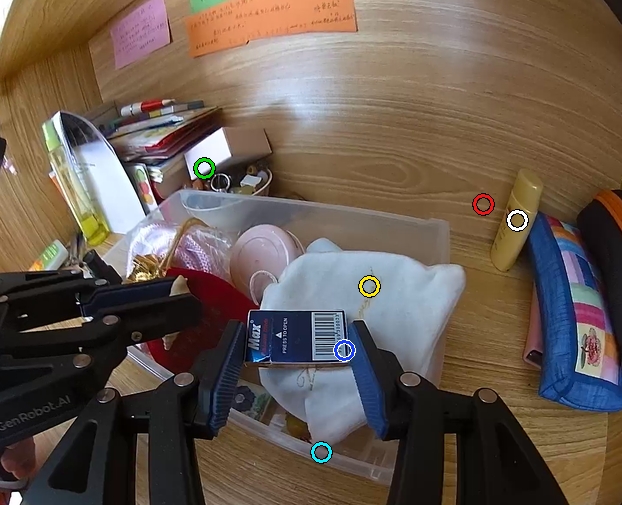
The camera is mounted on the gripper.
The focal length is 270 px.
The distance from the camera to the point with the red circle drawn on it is 24.6 cm.
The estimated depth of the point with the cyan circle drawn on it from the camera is 8.0 cm.
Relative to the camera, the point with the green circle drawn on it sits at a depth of 26.7 cm.
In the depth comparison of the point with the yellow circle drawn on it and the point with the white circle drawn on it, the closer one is the point with the yellow circle drawn on it.
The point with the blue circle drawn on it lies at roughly 11.6 cm from the camera.
